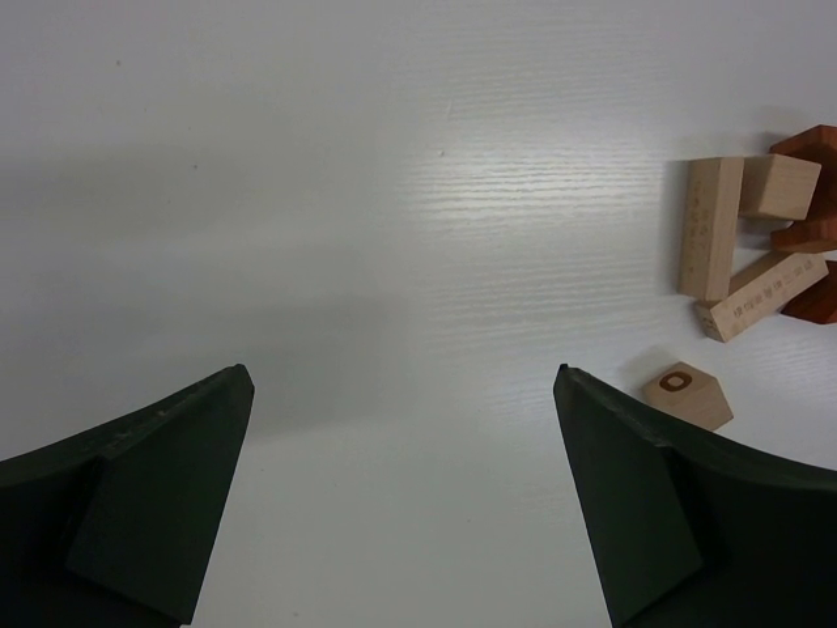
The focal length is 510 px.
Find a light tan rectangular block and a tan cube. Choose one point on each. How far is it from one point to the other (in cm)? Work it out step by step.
Light tan rectangular block: pixel (780, 183), depth ≈ 26.0 cm
Tan cube: pixel (687, 393), depth ≈ 28.3 cm
Offset across the image ≈ 11.6 cm
Depth offset = 28.3 - 26.0 = 2.3 cm
Distance = sqrt(offset across the image^2 + depth offset^2) = sqrt(11.6^2 + 2.3^2) = 11.8 cm
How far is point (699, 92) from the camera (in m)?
0.271
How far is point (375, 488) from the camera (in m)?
0.290
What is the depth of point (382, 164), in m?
0.252
